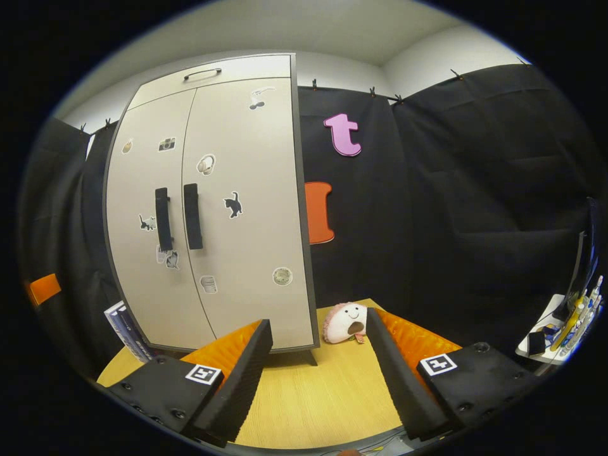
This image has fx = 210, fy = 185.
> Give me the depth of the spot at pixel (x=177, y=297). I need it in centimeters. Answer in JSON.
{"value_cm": 41.8}
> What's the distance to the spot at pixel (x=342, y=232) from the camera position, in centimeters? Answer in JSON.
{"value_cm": 106.1}
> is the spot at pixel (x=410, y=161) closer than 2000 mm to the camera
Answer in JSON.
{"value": true}
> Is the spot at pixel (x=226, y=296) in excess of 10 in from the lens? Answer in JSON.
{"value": true}
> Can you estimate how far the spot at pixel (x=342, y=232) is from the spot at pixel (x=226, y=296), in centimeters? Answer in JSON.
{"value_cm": 75.5}
